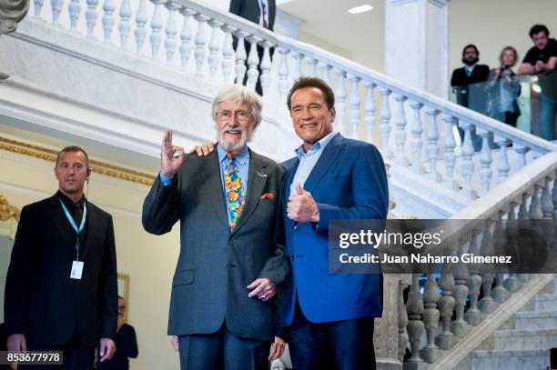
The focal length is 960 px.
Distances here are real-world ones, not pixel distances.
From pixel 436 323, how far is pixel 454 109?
339 cm

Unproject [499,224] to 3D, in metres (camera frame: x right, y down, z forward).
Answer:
(1.30, 0.23, 5.65)

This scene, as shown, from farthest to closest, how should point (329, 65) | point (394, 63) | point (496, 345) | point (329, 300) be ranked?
point (394, 63) → point (329, 65) → point (496, 345) → point (329, 300)

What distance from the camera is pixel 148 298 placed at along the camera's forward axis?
881 cm

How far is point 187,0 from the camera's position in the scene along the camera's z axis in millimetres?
7070

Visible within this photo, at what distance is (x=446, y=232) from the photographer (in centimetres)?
511

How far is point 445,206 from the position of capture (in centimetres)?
770

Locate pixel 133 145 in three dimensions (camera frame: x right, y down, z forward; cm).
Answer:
(-99, -27, 650)

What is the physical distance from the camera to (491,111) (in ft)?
29.9

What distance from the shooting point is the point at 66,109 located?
6047 millimetres

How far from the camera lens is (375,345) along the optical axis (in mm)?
4453

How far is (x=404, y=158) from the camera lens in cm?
801

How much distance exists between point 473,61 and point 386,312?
624cm

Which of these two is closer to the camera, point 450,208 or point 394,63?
point 450,208

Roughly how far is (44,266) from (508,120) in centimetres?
590

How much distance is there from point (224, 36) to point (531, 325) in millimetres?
6209

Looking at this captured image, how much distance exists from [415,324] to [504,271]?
1.16 metres

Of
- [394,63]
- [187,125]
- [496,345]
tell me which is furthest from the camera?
[394,63]

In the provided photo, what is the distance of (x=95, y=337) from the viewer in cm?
411

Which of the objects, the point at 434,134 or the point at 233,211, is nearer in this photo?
the point at 233,211

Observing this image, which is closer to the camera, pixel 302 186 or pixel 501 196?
pixel 302 186

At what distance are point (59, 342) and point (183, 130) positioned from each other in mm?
3101

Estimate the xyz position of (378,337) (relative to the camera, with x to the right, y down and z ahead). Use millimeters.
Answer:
(464, 713, 4457)
